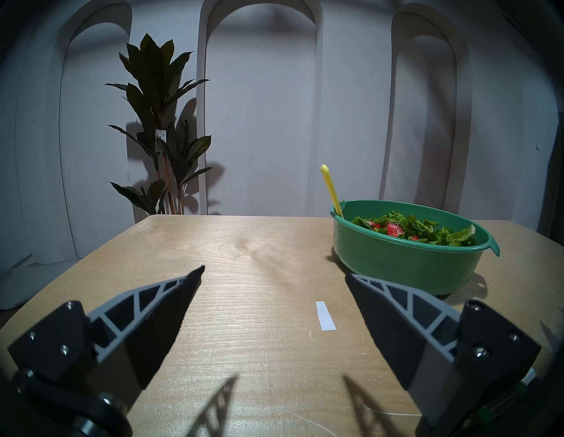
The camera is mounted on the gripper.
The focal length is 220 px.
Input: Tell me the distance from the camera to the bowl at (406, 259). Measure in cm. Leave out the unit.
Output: 22.3
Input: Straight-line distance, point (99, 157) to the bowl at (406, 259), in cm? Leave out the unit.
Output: 205.4
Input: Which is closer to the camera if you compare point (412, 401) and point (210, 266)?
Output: point (412, 401)
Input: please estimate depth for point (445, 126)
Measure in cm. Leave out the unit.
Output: 162.1
